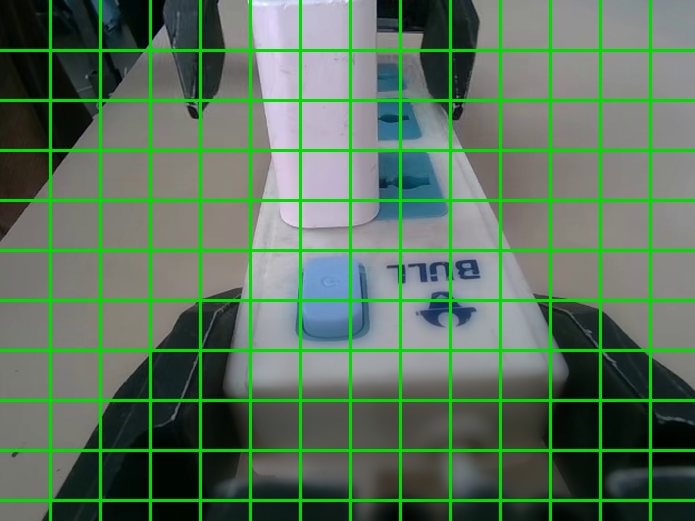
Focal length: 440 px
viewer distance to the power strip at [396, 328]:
3 inches
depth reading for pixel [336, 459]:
3 inches
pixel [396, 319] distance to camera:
3 inches
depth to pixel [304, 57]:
3 inches
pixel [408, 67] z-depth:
7 inches
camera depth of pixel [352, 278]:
3 inches
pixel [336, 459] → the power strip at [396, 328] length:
1 inch
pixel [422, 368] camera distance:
3 inches
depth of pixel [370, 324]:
3 inches
